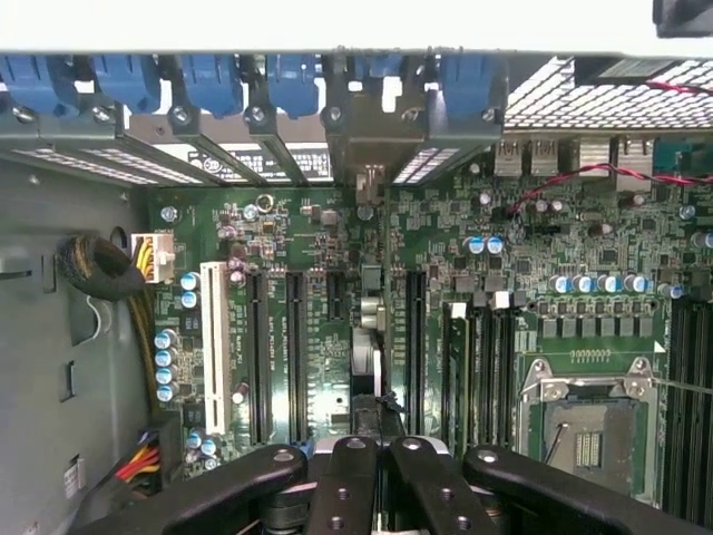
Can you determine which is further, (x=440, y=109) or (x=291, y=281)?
(x=291, y=281)

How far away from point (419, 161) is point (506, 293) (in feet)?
0.305

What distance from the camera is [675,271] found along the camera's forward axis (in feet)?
0.766

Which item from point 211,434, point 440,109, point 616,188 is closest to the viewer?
point 440,109

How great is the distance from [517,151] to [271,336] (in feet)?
0.506

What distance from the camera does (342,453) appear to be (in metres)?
0.103

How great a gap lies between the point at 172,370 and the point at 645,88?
0.233 meters

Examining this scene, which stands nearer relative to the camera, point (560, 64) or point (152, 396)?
point (560, 64)

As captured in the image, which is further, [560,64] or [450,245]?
[450,245]

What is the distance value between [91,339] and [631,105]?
0.759ft

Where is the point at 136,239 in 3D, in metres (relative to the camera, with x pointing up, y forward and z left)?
(0.016, 0.203, 0.102)

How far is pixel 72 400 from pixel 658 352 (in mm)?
287

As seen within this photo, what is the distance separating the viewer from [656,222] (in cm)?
23.2

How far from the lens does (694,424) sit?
0.239 m

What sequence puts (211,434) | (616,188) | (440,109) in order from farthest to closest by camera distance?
(211,434), (616,188), (440,109)

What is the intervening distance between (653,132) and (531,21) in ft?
0.503

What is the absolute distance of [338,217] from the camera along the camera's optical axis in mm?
228

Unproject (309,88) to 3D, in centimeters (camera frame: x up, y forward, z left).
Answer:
(4.5, 10.6, 1.1)

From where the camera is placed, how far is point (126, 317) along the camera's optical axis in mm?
217

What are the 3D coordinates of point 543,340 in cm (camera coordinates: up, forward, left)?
(-3.6, 23.4, -10.1)

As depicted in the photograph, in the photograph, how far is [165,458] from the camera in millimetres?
214

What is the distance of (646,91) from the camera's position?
14.0 cm

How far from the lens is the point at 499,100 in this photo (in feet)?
0.382
